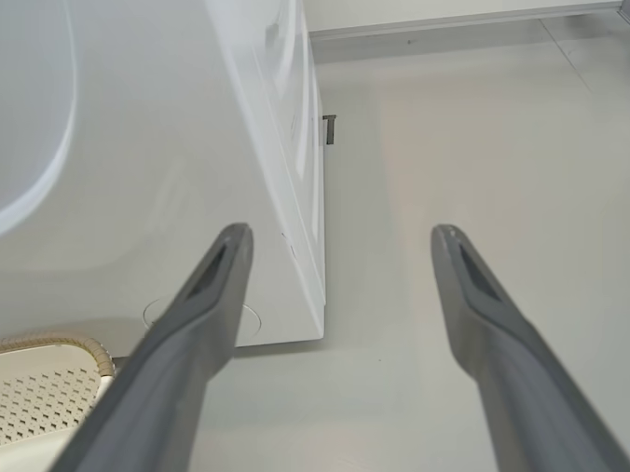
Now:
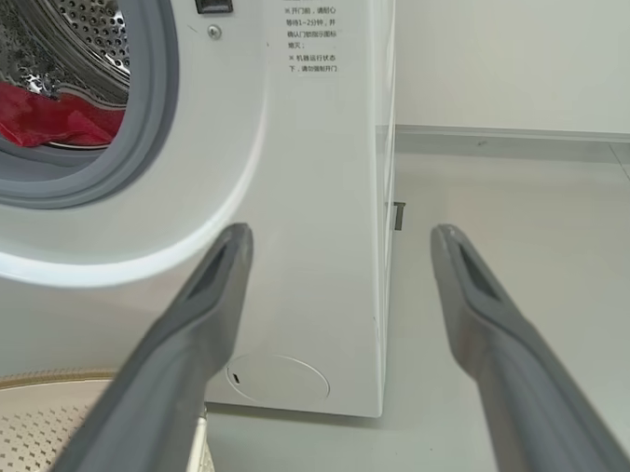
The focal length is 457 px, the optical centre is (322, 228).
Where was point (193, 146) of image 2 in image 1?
[0, 55]
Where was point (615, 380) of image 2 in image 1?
[561, 262]
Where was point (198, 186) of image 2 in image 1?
[26, 108]
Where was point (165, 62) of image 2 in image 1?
out of view
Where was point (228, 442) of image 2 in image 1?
hidden
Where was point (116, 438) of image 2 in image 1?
on the gripper
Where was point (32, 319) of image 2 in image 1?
out of view
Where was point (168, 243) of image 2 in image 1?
[20, 187]
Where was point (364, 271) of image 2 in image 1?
[253, 181]
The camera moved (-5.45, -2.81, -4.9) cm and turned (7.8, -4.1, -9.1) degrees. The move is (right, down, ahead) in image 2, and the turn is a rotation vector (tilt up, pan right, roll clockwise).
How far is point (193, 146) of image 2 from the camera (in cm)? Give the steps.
Same point in image 1: (0, 55)
Lens distortion: small
Corrected for the turn = (0, 55) rotated by (-7.8, 4.1, 9.1) degrees = (83, 87)
Disparity in x = 83 - 193 = -110 px
Pixels from centre = 83 - 322 = -239 px
Depth = (focal length · move right - pixels from centre · move ahead) / disparity = (457 · (-5.45) - (-239) · (-4.9)) / (-110) = (-2490.65 - 1171.1) / (-110) = -3661.75 / (-110) = 33.3 cm
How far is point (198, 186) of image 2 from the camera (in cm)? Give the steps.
Same point in image 1: (26, 108)
Lens distortion: small
Corrected for the turn = (26, 108) rotated by (-7.8, 4.1, 9.1) degrees = (95, 137)
Disparity in x = 95 - 198 = -103 px
Pixels from centre = 95 - 322 = -227 px
Depth = (focal length · move right - pixels from centre · move ahead) / disparity = (457 · (-5.45) - (-227) · (-4.9)) / (-103) = (-2490.65 - 1112.3) / (-103) = -3602.95 / (-103) = 35.0 cm
